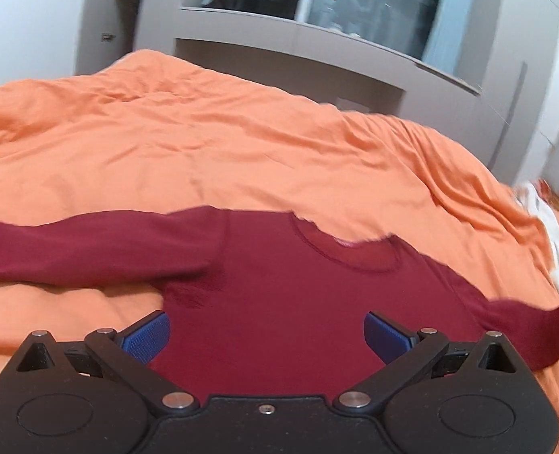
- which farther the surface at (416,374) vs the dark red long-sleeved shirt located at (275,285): dark red long-sleeved shirt located at (275,285)
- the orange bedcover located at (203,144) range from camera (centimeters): 66.7
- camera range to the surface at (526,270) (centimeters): 51.6
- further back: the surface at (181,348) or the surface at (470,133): surface at (470,133)
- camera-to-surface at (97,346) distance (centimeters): 7.7
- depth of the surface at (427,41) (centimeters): 187.0
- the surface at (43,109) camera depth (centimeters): 51.5
